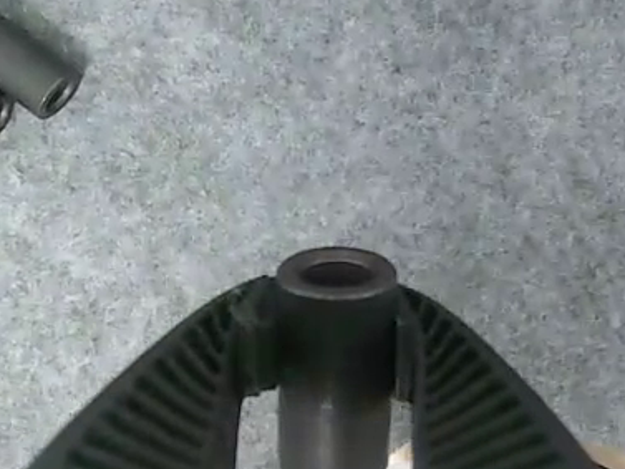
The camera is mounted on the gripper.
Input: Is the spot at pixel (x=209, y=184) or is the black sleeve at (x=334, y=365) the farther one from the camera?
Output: The spot at pixel (x=209, y=184)
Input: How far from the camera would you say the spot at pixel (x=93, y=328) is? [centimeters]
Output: 25.8 centimeters
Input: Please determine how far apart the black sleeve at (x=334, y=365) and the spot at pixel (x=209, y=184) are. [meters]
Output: 0.128 meters
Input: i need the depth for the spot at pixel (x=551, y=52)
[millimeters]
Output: 214 millimeters
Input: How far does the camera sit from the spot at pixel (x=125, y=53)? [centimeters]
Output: 23.3 centimeters
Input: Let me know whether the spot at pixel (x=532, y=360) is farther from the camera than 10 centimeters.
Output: Yes
